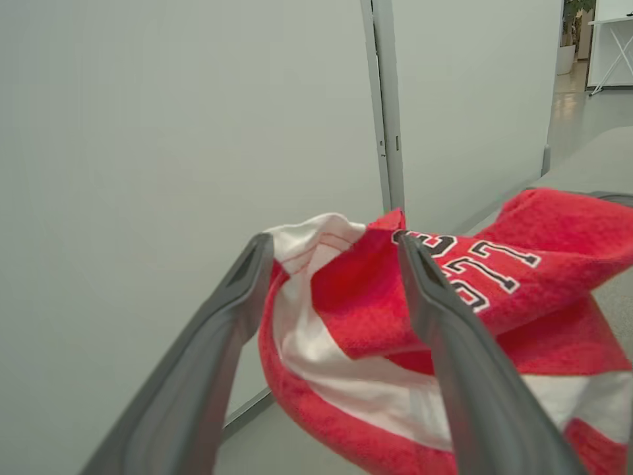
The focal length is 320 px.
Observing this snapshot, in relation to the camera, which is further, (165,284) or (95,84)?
(165,284)

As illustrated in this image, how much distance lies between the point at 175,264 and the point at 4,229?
0.207 m

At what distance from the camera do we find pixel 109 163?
0.411 metres

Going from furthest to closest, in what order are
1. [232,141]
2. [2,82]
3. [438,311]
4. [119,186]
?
[232,141], [119,186], [2,82], [438,311]

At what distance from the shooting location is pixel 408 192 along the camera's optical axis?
809 millimetres

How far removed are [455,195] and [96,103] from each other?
892 millimetres

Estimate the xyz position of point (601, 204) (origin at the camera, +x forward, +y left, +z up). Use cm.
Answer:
(12.6, -11.9, 1.4)

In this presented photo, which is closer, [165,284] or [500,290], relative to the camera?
[500,290]

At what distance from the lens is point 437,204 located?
2.951ft

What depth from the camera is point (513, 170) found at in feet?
3.742

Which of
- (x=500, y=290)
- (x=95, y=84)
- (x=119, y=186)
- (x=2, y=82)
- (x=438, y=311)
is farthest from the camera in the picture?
(x=119, y=186)

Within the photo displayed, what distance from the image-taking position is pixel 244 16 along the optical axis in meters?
0.451

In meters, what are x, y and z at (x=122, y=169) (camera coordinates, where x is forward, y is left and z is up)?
(0.423, 0.256, 0.090)

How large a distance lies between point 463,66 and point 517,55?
1.035 ft

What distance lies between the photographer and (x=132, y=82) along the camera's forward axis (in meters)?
0.397

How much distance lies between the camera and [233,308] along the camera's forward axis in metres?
0.078

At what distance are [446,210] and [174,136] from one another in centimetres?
76.7

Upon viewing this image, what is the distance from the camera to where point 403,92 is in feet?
2.323

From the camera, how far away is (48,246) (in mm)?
399

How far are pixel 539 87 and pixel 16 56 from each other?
1421 millimetres

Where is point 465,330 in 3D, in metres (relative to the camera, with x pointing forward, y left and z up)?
(0.069, -0.033, -0.020)

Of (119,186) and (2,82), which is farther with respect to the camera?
(119,186)

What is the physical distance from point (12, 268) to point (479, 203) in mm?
1135
